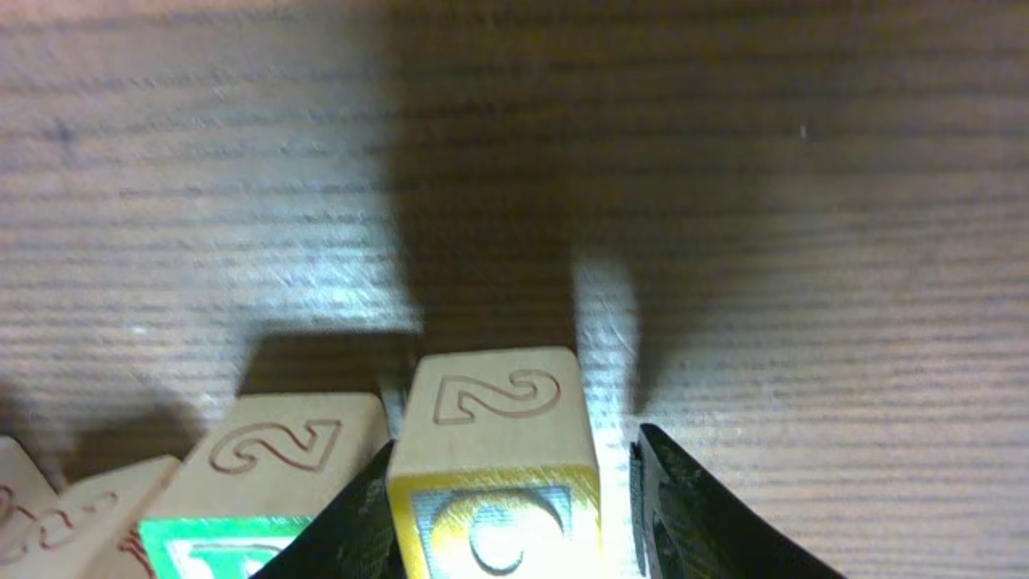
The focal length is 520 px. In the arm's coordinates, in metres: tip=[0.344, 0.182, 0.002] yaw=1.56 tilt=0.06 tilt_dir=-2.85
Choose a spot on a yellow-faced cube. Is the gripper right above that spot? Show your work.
Yellow-faced cube: pixel (494, 481)
Where the gripper would land: (508, 478)
Error right in the picture ≈ -0.001 m
Error up in the picture ≈ 0.015 m
Picture right, in the arm's axes = (cos(yaw), sin(yaw)) = (cos(1.56), sin(1.56)) = (0.011, 1.000)
Picture up, in the arm's axes = (-sin(yaw), cos(yaw)) = (-1.000, 0.011)
Move = error right × picture right + error up × picture up = -0.001 × (0.011, 1.000) + 0.015 × (-1.000, 0.011) = (-0.015, -0.001) m
New position = tip + move = (0.344, 0.182) + (-0.015, -0.001) = (0.329, 0.181) m
Length of the move = √((-0.015)² + (-0.001)²) = 0.015 m
Lined up (within 0.02 m)? 0.015 < 0.02, so yes
